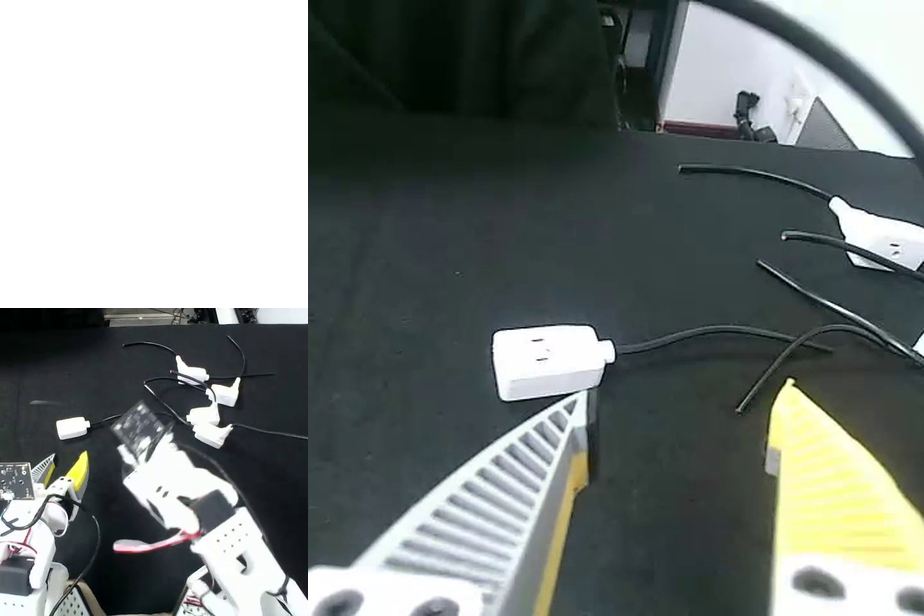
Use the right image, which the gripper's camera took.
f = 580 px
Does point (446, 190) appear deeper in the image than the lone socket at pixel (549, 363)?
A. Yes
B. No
A
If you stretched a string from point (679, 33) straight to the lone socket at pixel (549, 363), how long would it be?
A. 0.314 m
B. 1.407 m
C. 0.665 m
B
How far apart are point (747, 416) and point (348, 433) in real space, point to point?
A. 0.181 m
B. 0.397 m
A
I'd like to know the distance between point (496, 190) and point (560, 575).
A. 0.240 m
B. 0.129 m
A
